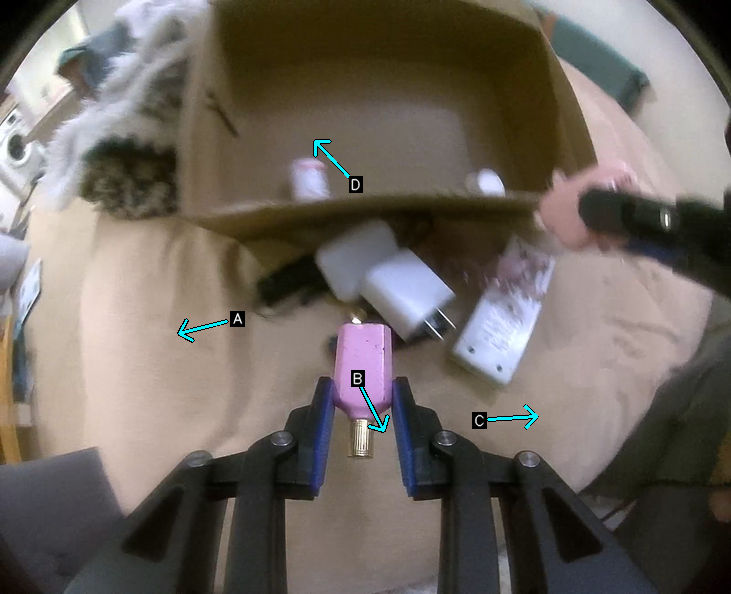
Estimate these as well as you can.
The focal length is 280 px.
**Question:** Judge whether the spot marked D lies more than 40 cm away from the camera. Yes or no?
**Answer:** no

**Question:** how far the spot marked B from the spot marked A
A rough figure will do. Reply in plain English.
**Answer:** Straight-line distance, the spot marked B to the spot marked A: 16 cm.

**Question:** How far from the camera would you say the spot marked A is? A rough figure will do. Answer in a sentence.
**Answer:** The distance between the lens and the spot marked A is 18 cm.

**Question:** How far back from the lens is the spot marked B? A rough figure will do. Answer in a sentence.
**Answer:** The spot marked B has a depth from the camera of 17 cm.

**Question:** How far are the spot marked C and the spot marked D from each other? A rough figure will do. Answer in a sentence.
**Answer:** Measured in 3D, the distance from the spot marked C to the spot marked D is 28 cm.

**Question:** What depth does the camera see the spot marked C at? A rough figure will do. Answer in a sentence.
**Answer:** Measured from the camera, the spot marked C is 17 cm away.

